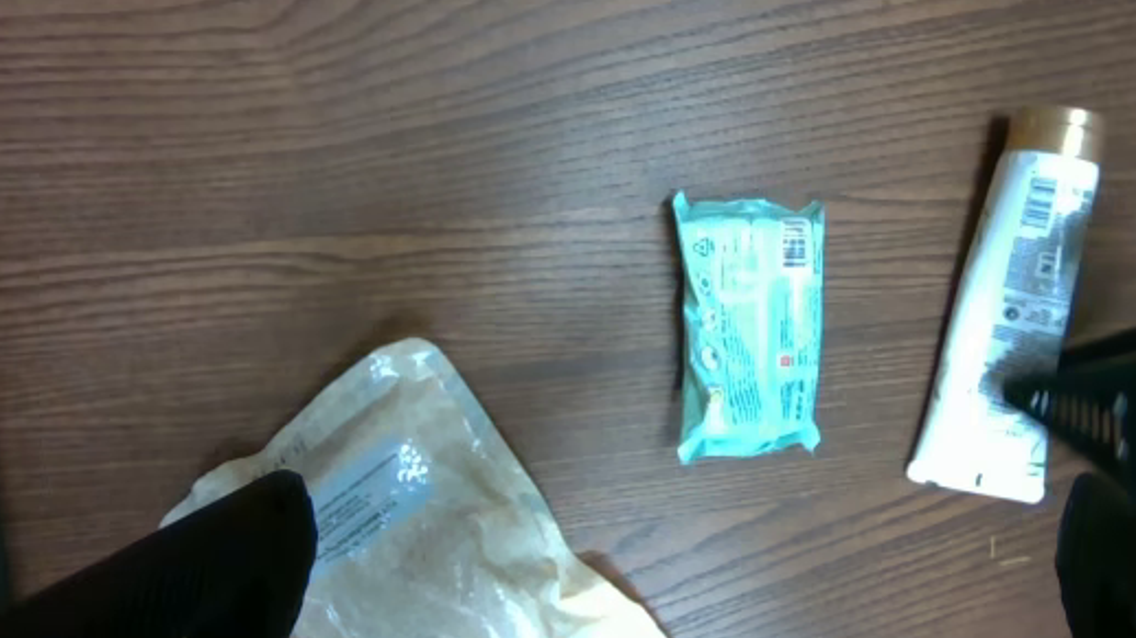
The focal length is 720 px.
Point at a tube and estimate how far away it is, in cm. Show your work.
Location: (981, 448)
Edge pixels: (973, 492), (1044, 109)
Span in the image = √((1044 - 973)² + (492 - 109)²) = 390 px
Actual span ≈ 21.2 cm
Distance = focal length · actual span / span in the image = 720 · 21.2 / 390 = 39.1 cm
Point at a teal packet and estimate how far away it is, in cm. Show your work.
Location: (751, 244)
Edge pixels: (747, 200), (754, 455)
Span in the image = √((754 - 747)² + (455 - 200)²) = 255 px
Actual span ≈ 12.6 cm
Distance = focal length · actual span / span in the image = 720 · 12.6 / 255 = 35.6 cm
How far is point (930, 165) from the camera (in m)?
0.395
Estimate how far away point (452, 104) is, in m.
0.342
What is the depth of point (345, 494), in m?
0.308
